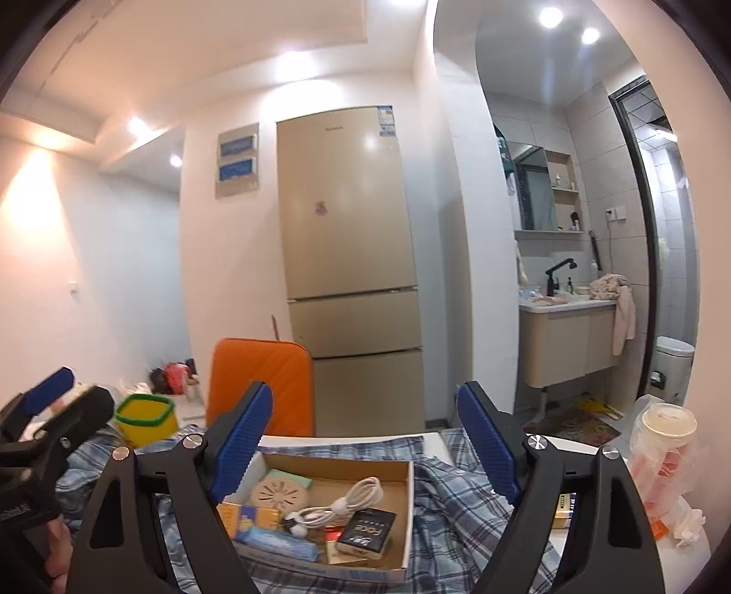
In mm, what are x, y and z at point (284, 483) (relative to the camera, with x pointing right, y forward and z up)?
(-115, 332, -250)

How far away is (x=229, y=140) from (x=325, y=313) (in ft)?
4.76

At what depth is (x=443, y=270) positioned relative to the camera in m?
1.58

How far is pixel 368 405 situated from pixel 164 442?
34.11 inches

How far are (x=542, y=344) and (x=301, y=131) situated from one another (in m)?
1.48

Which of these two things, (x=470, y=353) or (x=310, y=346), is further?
(x=470, y=353)

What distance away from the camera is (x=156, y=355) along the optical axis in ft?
8.26

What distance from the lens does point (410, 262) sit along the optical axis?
3.542 feet

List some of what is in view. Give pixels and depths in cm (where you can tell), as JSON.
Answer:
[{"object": "black tissue pack", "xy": [366, 533], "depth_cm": 22.3}, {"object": "bag", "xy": [667, 439]}, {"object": "open cardboard box", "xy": [407, 503], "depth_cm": 28.5}]

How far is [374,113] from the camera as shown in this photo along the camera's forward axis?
1.00 metres

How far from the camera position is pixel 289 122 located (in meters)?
1.01

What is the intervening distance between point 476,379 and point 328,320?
2.388ft

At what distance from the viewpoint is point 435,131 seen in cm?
128.5

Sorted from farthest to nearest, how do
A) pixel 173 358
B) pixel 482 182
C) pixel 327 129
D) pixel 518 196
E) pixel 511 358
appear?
pixel 173 358
pixel 518 196
pixel 511 358
pixel 482 182
pixel 327 129

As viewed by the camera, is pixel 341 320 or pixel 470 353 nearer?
pixel 341 320

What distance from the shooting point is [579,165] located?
145.0cm

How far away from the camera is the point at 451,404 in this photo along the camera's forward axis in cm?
158.4

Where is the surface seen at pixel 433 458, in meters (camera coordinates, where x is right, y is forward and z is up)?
(0.113, 0.410, -0.250)
